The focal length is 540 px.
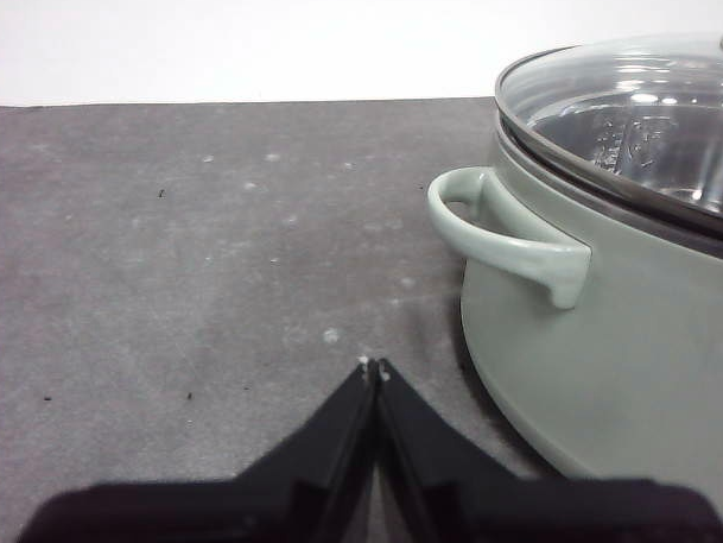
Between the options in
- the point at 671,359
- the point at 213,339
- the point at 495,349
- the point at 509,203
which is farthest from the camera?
the point at 213,339

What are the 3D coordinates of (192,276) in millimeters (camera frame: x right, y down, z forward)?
(-119, 3, 383)

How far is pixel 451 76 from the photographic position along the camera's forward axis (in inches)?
29.17

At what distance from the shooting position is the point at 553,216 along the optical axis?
184 millimetres

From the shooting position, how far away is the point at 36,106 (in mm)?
712

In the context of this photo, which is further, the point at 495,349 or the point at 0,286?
the point at 0,286

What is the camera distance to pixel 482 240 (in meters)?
0.179

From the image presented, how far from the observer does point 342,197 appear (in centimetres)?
48.8

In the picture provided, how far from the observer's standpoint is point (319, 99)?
2.429 ft

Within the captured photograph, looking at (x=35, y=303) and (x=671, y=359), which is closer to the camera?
(x=671, y=359)

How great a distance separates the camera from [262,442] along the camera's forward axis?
0.265 metres

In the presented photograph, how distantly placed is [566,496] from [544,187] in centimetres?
14.9

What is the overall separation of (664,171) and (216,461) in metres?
0.297

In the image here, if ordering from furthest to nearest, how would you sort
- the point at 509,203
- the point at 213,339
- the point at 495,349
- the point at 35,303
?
the point at 35,303 > the point at 213,339 > the point at 495,349 > the point at 509,203

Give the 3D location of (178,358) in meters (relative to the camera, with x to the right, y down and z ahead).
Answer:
(-0.105, 0.050, 0.313)

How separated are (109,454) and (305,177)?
12.79 inches

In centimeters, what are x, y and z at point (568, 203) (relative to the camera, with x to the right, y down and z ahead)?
(6.9, -2.3, 17.8)

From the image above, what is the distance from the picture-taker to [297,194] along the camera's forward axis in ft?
1.618

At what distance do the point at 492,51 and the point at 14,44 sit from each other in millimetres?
606

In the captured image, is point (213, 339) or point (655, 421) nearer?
point (655, 421)

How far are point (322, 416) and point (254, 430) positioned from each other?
0.603ft

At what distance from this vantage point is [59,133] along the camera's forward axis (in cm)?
62.3

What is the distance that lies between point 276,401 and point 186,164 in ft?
1.122
